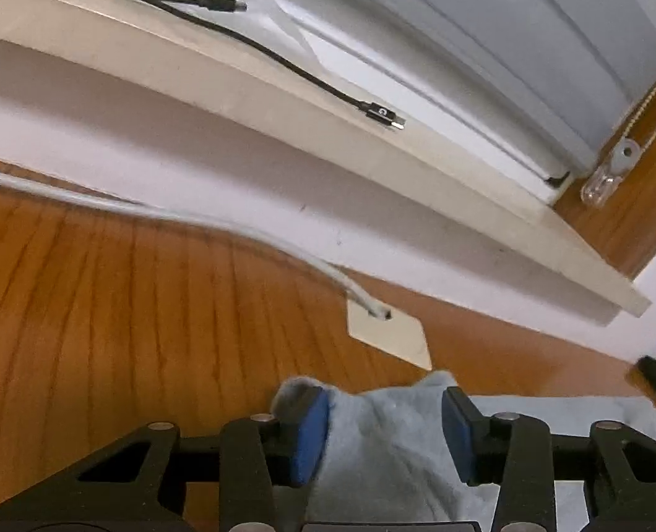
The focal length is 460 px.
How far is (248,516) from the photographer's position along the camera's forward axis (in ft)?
0.211

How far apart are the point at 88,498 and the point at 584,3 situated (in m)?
0.470

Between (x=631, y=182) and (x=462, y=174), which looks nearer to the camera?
(x=462, y=174)

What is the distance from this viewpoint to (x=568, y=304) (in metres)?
0.480

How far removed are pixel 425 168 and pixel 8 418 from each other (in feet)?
0.817

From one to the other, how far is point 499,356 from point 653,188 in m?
0.256

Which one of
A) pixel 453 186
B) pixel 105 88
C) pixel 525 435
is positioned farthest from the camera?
pixel 453 186

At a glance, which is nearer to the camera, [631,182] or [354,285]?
[354,285]

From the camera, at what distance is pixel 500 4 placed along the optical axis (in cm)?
31.9

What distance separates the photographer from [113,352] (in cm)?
18.6

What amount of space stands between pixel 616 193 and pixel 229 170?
40.5 cm

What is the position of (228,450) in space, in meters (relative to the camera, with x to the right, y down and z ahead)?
(-0.021, 0.036, 0.086)

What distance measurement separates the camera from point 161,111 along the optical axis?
0.247 metres

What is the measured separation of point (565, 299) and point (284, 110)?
394 millimetres

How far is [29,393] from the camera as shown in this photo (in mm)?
147

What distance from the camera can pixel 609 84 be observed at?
39.1 cm

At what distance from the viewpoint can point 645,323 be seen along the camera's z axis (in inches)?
23.00

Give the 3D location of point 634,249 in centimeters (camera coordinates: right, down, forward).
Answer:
(33.0, -2.1, 42.6)

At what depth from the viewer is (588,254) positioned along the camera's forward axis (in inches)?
15.48

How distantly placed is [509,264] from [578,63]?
8.33 inches

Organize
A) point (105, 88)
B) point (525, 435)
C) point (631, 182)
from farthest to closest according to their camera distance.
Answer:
point (631, 182)
point (105, 88)
point (525, 435)

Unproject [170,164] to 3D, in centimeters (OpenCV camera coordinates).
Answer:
(-9.7, -6.2, 26.9)

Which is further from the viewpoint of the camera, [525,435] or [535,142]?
[535,142]
